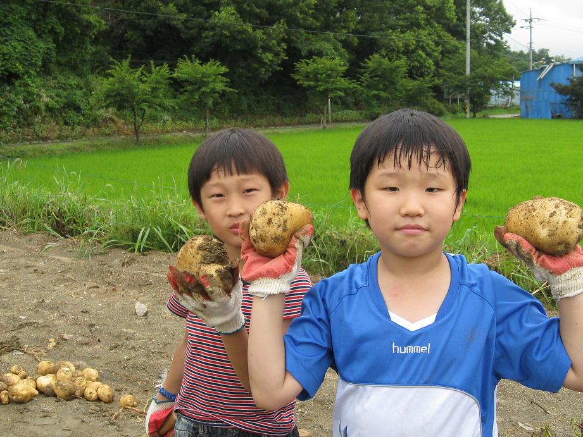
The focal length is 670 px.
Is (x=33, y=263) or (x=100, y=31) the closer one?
(x=33, y=263)

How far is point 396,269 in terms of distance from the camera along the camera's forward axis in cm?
140

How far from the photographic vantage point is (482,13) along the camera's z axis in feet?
150

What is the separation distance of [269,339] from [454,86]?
38703 mm

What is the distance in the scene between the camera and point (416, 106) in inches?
1414

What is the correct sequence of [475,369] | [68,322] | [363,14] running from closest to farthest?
1. [475,369]
2. [68,322]
3. [363,14]

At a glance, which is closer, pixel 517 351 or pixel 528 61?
pixel 517 351

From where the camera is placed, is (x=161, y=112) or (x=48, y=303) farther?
(x=161, y=112)

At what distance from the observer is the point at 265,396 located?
4.36ft

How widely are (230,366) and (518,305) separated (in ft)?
2.44

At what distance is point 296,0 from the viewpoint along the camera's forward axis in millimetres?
30160

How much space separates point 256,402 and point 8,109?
22491mm

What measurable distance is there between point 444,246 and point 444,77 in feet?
115

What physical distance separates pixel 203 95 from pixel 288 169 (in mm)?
12878

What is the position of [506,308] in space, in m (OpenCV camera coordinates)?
(0.43, 0.18, 1.34)

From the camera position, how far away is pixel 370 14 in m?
36.6

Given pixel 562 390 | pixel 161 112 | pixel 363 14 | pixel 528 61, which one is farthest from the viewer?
pixel 528 61

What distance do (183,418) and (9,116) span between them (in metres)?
22.0

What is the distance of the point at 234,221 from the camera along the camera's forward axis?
5.65 feet

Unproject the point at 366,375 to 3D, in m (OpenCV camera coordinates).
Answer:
(0.15, 0.31, 1.32)

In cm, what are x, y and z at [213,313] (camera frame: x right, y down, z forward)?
(-16, 19, 137)

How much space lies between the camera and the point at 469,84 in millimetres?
37310

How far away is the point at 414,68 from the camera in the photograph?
3783cm
